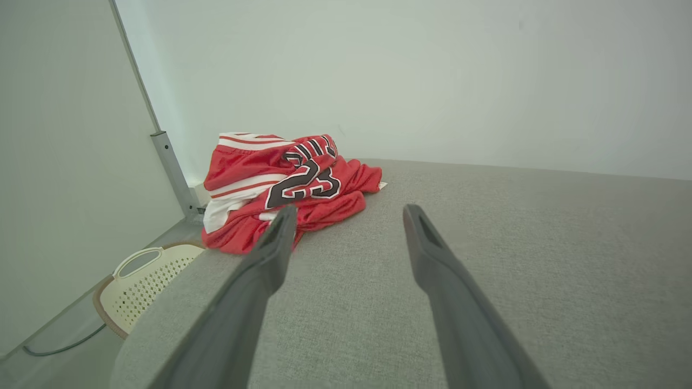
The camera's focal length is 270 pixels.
From the camera, how far is the basket at (142,272), in metres? Tell me briefly.
0.652 m, roughly.

From the camera, how far is the point at (595,245), in metres? Tell me briefly.
0.267 m, roughly.

From the camera, how far is the grey metal post at (173,167), in metres? Tell me briefly.
0.839 m, roughly.

